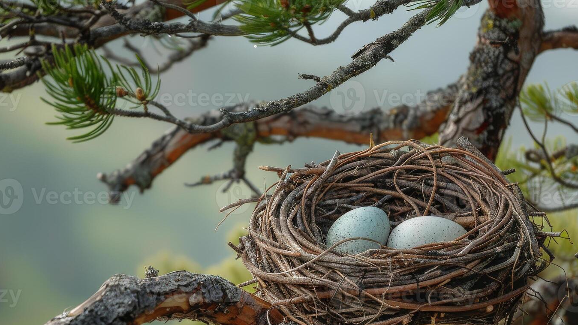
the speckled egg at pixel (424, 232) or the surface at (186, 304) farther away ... The speckled egg at pixel (424, 232).
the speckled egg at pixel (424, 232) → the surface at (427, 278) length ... 4.0 centimetres.
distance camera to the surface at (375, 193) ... 35.8 centimetres.
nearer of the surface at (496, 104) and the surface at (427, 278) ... The surface at (427, 278).
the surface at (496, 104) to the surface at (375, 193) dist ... 10.0 centimetres.
